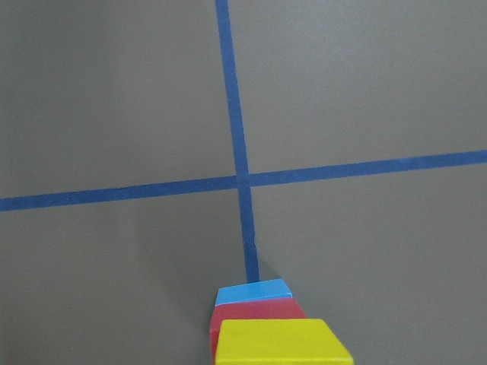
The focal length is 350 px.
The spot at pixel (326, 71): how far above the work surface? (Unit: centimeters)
It's 0.0 cm up.
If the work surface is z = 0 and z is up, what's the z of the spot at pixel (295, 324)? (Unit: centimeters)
It's 11.0 cm up.
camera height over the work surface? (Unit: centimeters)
It's 27.3 cm up.
